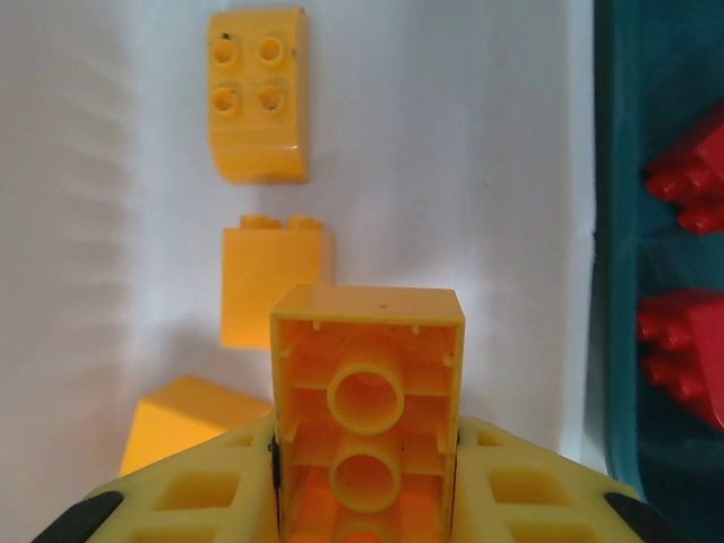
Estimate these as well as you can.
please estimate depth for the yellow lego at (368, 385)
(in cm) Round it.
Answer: 8 centimetres, roughly.
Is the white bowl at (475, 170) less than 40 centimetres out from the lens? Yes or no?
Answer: Yes
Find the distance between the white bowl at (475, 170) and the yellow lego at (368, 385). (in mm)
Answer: My estimate is 109 millimetres.
